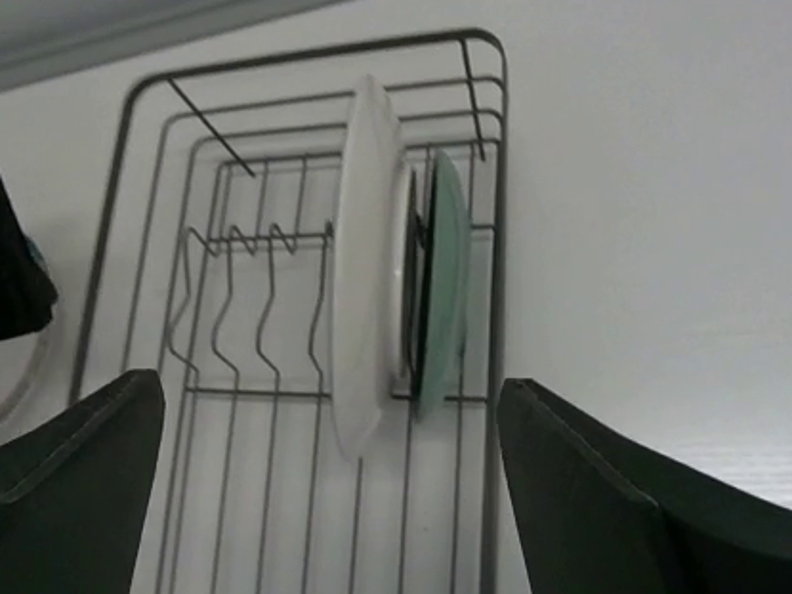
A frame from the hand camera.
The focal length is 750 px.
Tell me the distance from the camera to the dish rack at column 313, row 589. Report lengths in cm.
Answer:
46.1 centimetres or so.
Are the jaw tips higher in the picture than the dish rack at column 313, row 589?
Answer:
Yes.
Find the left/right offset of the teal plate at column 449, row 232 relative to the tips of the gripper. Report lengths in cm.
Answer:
For the teal plate at column 449, row 232: 5.8 centimetres to the right.
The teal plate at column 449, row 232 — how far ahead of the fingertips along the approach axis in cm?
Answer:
Approx. 17.4 centimetres.
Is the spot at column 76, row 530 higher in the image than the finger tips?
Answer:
No.
